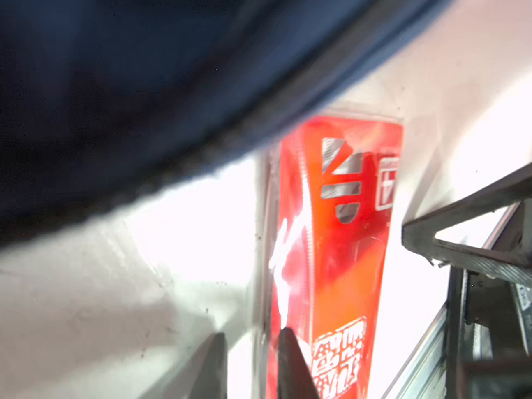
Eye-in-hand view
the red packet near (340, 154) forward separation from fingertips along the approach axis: 1.6 inches
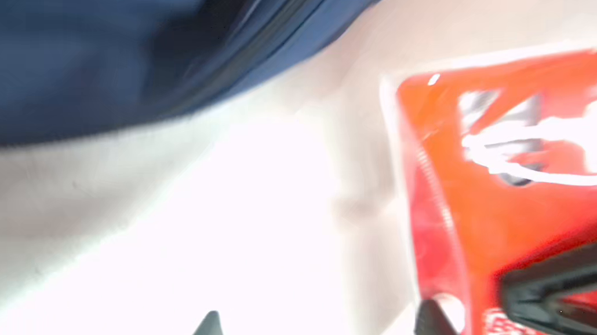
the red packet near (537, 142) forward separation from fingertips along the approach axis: 1.9 inches
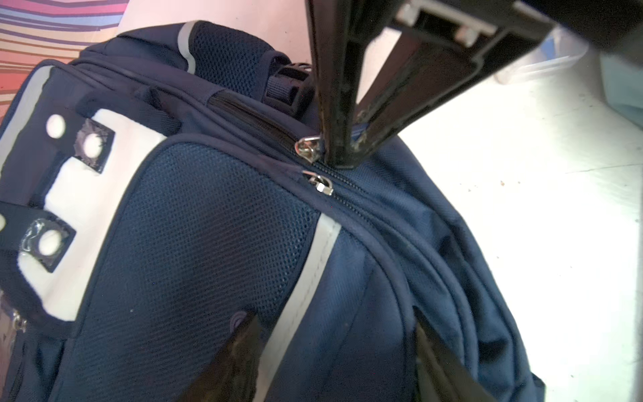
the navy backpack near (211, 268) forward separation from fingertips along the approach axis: 0.7 inches
